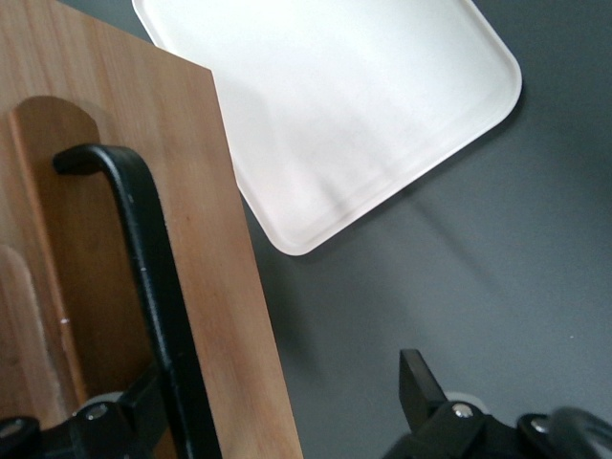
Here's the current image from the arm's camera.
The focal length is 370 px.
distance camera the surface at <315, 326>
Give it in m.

0.394 m

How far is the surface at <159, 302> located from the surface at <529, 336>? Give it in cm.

30.8 cm

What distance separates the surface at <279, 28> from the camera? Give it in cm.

36.2 cm

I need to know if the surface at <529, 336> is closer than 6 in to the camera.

Nope

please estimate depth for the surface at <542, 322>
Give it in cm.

30.1 cm

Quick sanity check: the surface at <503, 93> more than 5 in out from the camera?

Yep

